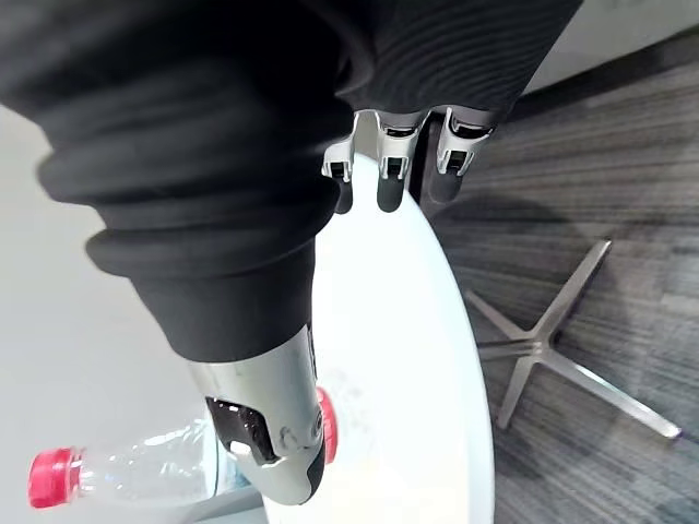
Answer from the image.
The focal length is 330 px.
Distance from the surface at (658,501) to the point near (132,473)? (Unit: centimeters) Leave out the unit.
77.6

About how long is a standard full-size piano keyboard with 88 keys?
A standard 88-key piano keyboard is about 1.2 metres long.

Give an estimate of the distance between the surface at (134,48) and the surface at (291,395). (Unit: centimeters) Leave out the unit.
6.0

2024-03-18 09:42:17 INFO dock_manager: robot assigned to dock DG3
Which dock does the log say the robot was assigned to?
DG3

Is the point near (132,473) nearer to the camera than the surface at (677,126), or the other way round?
point near (132,473)

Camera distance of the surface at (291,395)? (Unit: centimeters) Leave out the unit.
6.7

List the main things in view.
robot hand, bottle, tabletop, metal legged base, floor

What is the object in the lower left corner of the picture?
a clear plastic bottle

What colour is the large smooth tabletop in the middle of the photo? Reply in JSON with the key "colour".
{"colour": "white"}

